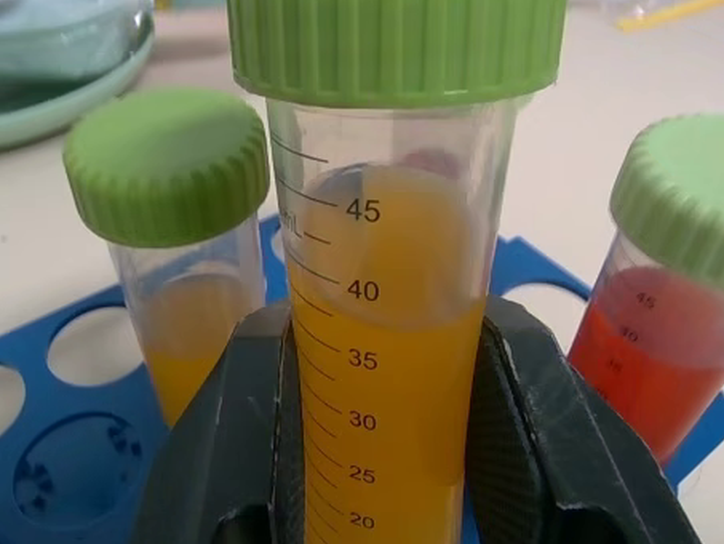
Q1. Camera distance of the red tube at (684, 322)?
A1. About 0.106 m.

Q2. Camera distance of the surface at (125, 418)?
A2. About 0.148 m.

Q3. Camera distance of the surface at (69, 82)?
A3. About 0.308 m.

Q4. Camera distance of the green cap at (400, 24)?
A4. About 0.054 m.

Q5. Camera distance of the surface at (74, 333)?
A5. About 0.173 m.

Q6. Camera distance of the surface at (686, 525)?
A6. About 0.060 m.

